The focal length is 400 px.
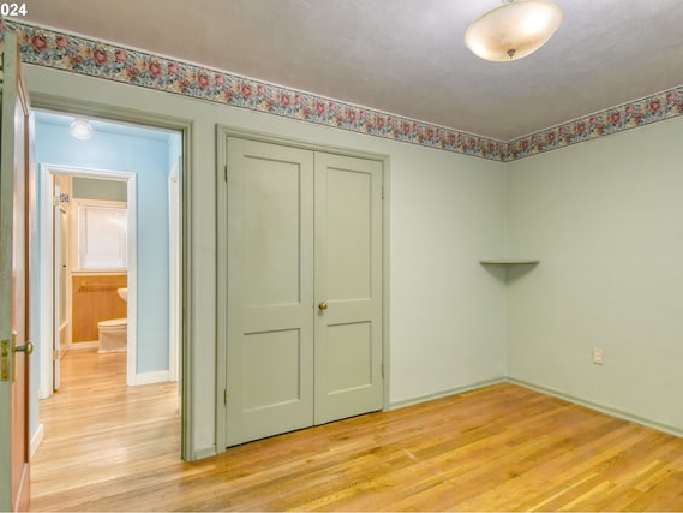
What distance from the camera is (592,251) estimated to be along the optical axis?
329 centimetres

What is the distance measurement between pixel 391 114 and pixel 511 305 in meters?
2.26

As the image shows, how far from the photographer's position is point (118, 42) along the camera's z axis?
230cm

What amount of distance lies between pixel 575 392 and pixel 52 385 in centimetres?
478

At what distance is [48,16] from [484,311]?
388 cm

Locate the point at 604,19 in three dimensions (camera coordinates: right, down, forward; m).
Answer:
(1.33, -1.20, 1.95)

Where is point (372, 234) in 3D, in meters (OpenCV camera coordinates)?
(0.26, -0.18, 3.25)

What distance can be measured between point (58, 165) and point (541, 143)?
15.0 ft

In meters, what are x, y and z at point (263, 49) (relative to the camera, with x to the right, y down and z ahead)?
(-0.45, -1.21, 2.33)

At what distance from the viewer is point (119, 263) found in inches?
247

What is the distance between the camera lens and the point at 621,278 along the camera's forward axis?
309 centimetres

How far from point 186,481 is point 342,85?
268 centimetres

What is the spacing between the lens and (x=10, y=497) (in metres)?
1.38

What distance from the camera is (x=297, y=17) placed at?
6.60ft

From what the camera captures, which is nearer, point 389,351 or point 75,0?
point 75,0

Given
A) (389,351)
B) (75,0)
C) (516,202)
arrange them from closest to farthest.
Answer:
(75,0) < (389,351) < (516,202)

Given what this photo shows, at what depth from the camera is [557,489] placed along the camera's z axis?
211 cm

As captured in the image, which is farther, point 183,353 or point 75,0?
point 183,353

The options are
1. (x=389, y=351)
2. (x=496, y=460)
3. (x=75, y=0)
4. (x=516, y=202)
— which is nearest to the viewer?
(x=75, y=0)

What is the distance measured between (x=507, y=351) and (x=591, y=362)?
86cm

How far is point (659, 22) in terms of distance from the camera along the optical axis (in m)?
1.96

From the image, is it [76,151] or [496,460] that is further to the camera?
[76,151]

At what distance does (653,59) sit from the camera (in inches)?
92.3
